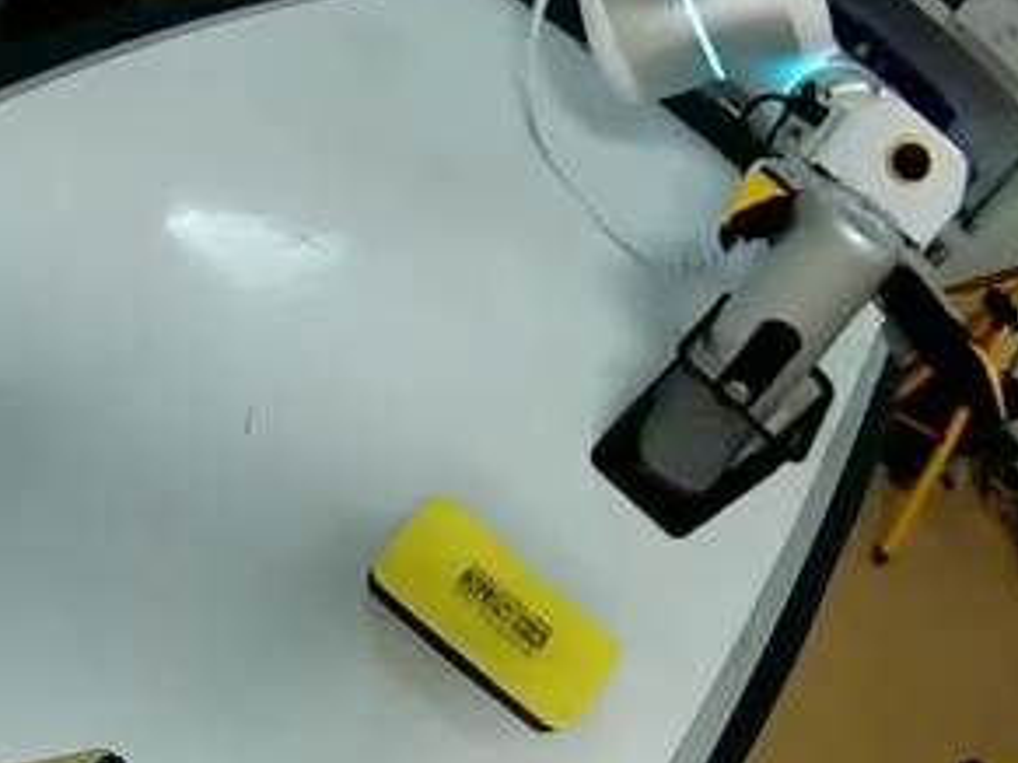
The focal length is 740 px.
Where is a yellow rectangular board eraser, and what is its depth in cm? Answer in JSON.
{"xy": [536, 652], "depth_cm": 30.5}
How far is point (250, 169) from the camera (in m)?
0.405
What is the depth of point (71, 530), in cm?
26.4
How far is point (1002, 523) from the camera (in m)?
2.081
